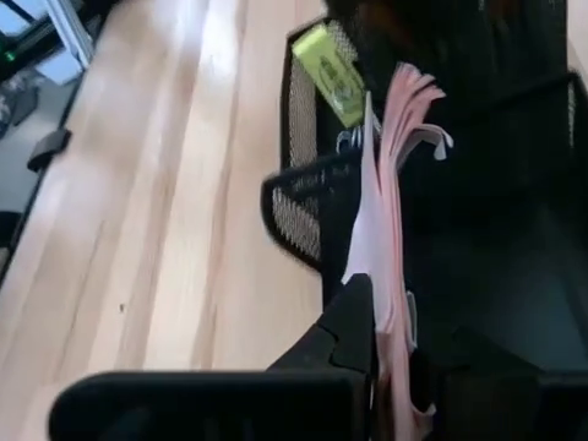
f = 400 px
Query: Please compute the straight-line distance between the spot at (289, 317) and the spot at (457, 184). (in meters)
Result: Around 0.092m.
Query: Please compute the straight-line distance between the spot at (76, 360) and the spot at (226, 266). (in meters)
Result: Around 0.116m.
Query: Please compute the straight-line distance between the spot at (150, 129) and the spot at (250, 335). (in meters)
Result: Around 0.211m.
